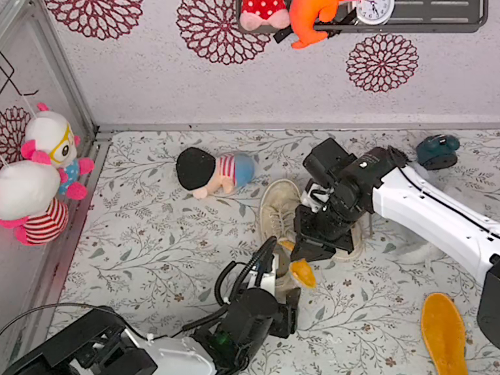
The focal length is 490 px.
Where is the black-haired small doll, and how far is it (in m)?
(202, 173), 1.049 m
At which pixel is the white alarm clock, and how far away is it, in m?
(374, 10), 0.919 m
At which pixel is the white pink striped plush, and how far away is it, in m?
(23, 197), 0.865 m
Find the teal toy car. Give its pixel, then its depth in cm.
(433, 152), 110.4 cm
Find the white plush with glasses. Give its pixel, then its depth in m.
(48, 137), 0.954 m
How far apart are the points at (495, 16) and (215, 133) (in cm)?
70.4
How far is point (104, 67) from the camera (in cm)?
114.3
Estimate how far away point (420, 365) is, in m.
0.864
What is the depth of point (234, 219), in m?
1.063
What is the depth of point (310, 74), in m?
1.176
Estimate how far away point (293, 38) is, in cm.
90.4
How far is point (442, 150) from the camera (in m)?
1.101
